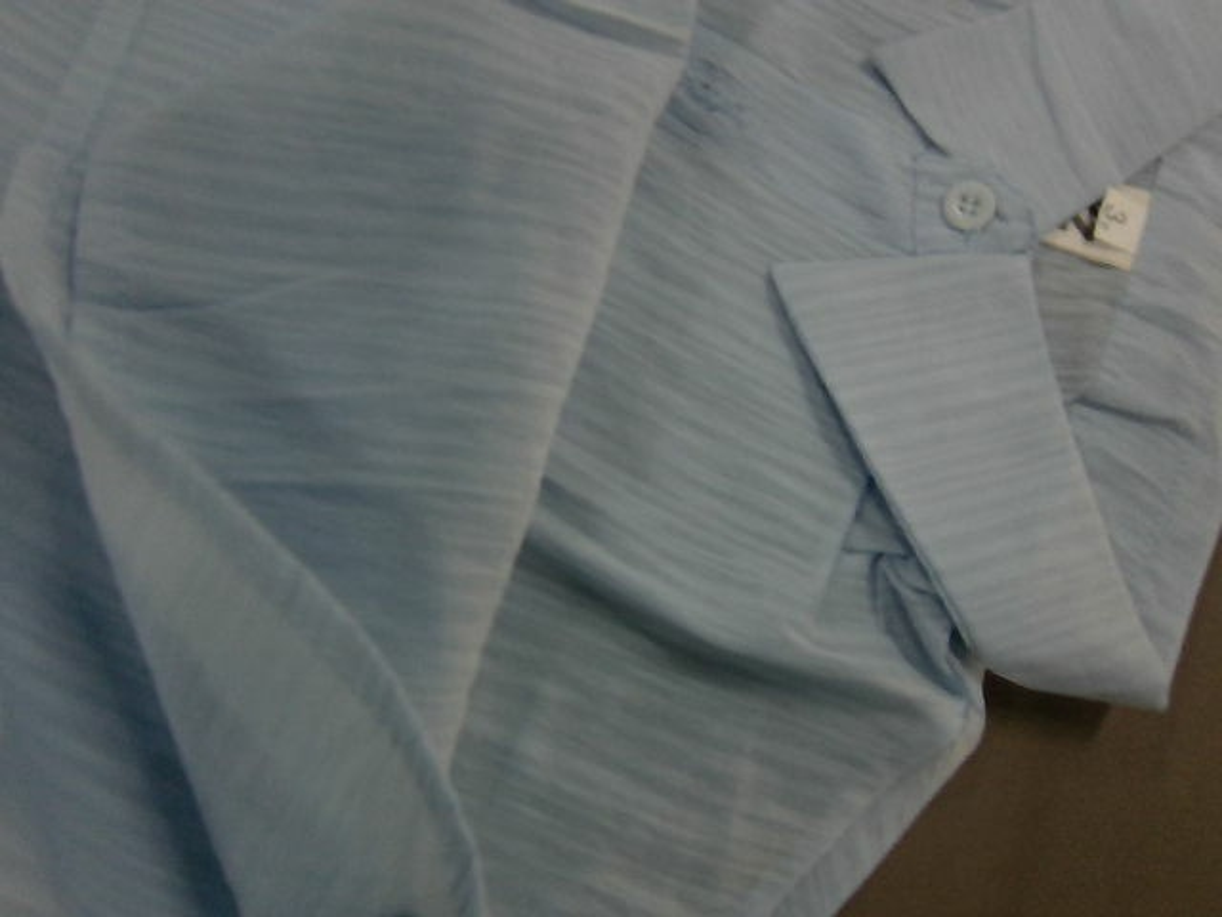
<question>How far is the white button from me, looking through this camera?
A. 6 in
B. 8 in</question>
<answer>B. 8 in</answer>
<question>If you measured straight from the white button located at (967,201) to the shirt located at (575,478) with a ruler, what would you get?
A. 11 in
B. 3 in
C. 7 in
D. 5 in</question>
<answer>D. 5 in</answer>
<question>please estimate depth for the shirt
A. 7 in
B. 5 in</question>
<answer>A. 7 in</answer>
